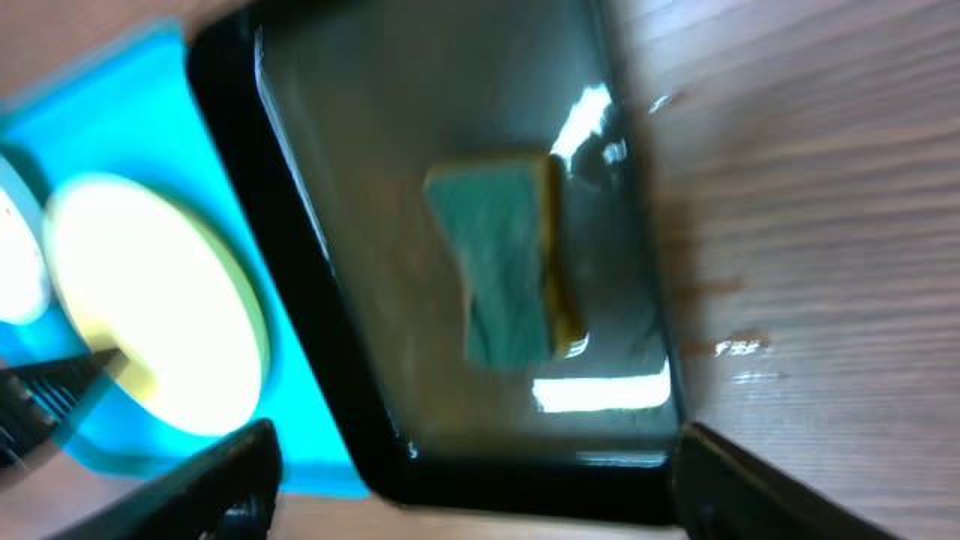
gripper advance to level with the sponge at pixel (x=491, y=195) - 128 millimetres.
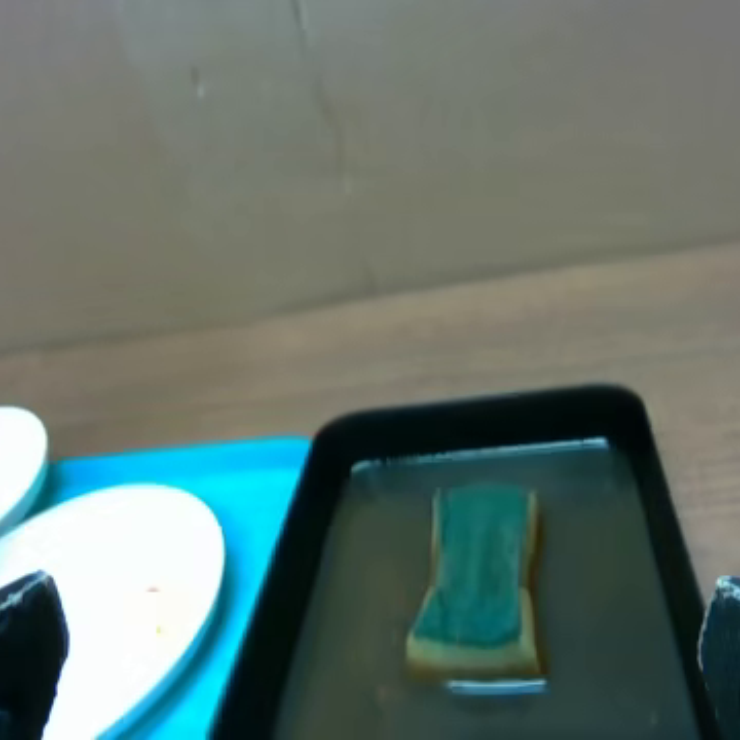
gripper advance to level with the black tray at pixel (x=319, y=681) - 141 millimetres.
